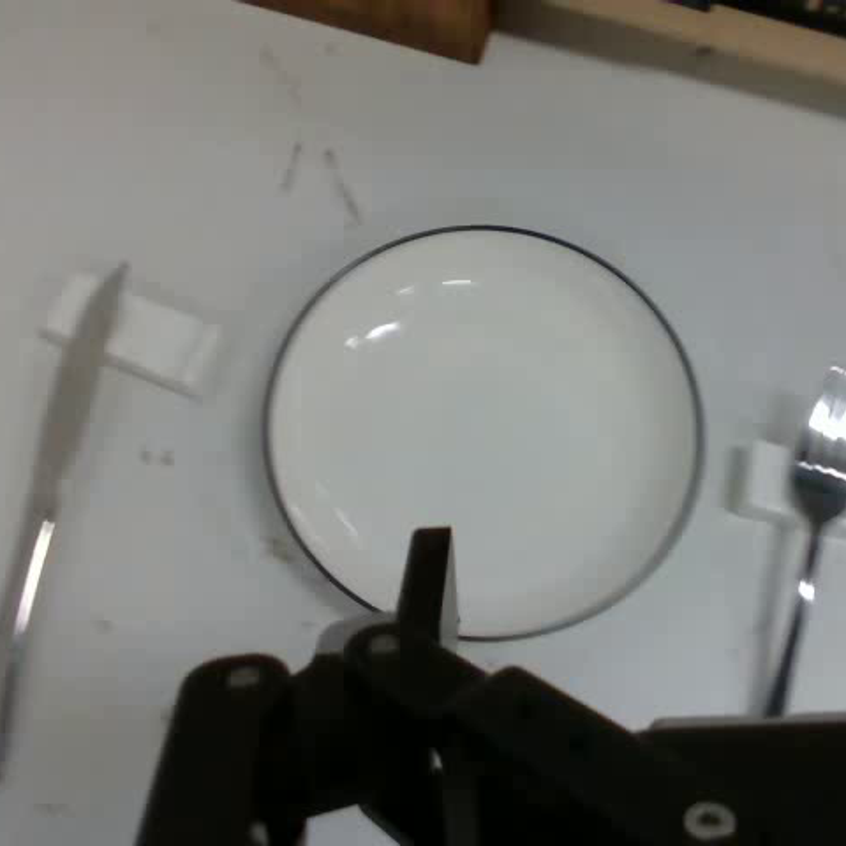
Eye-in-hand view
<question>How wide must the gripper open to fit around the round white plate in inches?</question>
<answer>7.2</answer>
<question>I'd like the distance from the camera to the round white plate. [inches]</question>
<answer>18.4</answer>
